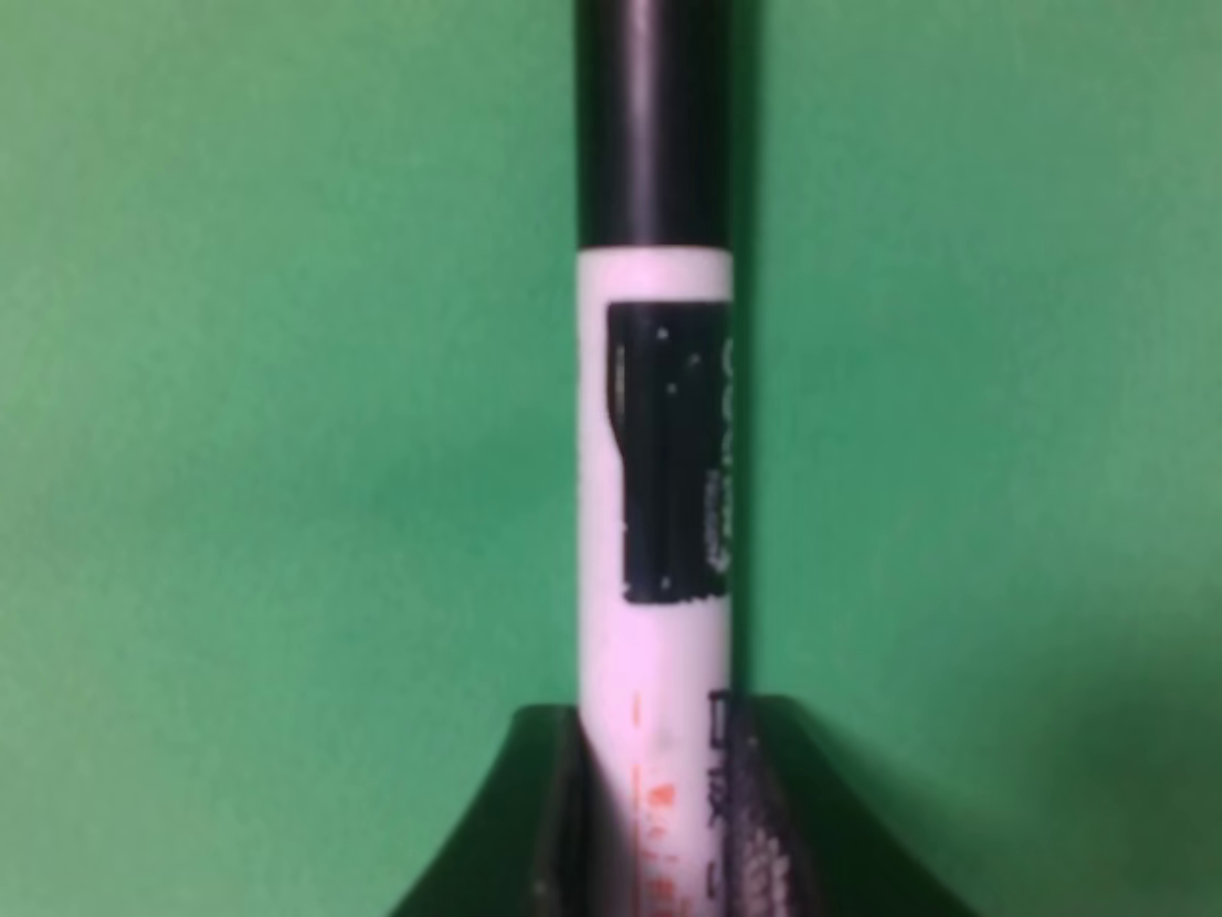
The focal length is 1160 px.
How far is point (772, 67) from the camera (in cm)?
11.7
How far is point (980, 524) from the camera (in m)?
0.124
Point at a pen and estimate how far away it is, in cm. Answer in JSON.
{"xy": [653, 480], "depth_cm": 10.4}
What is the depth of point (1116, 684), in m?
0.126
